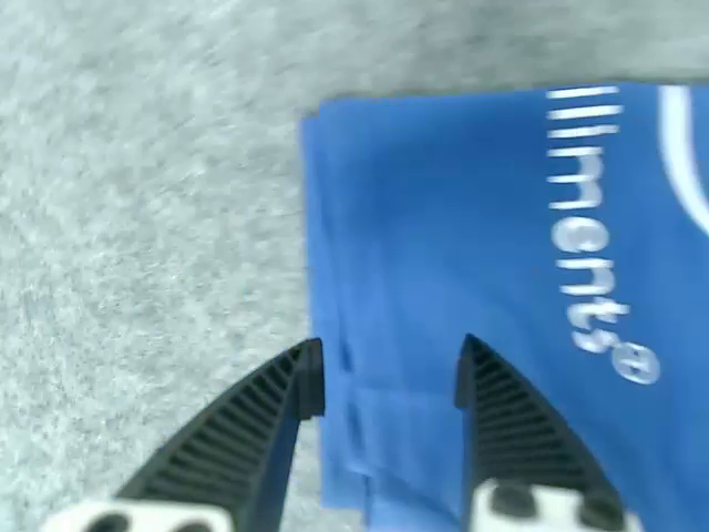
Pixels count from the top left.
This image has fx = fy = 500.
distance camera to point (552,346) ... 0.17 m
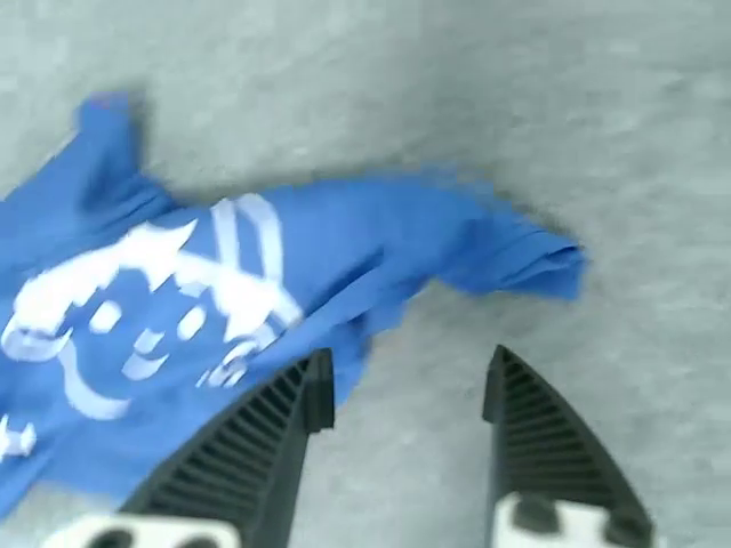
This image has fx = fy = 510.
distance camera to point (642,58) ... 0.25 m
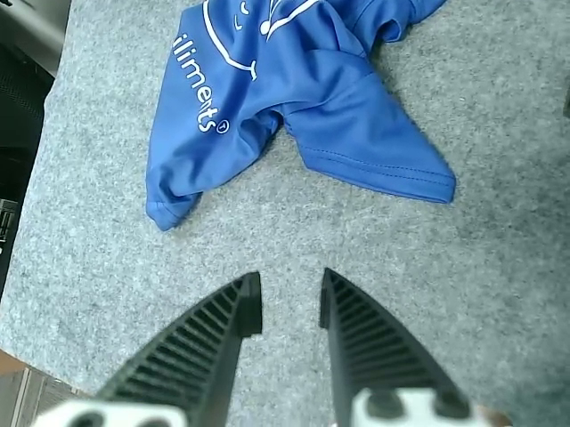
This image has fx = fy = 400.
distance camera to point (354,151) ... 0.28 m
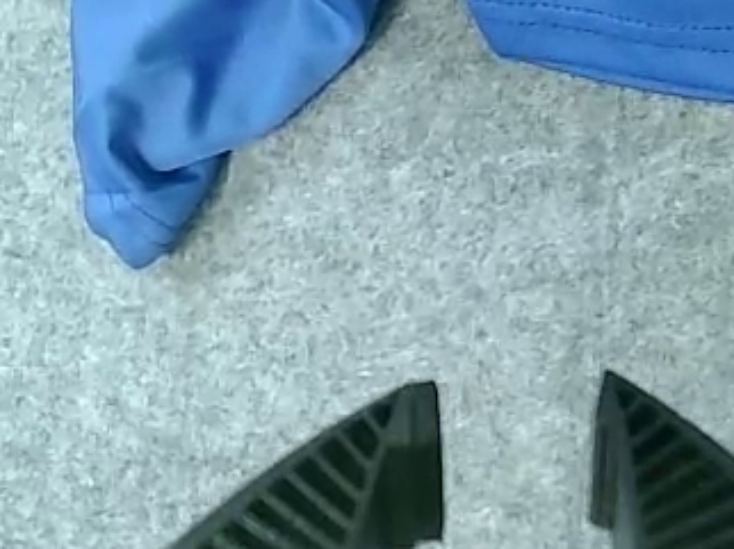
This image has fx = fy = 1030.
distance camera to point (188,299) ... 0.34 m
